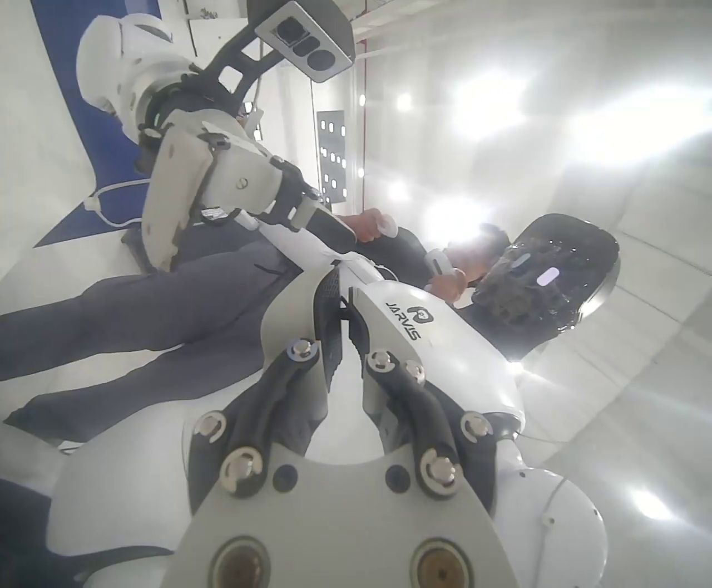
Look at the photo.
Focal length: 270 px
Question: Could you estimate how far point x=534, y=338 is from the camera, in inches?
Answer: It's 16.6 in away.

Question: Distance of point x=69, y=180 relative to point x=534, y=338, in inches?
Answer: My estimate is 33.1 in.

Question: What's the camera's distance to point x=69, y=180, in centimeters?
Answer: Roughly 43.3 cm.

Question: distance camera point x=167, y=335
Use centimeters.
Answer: Maybe 65.4 cm.

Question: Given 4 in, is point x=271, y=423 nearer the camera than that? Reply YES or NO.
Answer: YES

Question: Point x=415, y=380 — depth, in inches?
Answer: It's 3.4 in away.

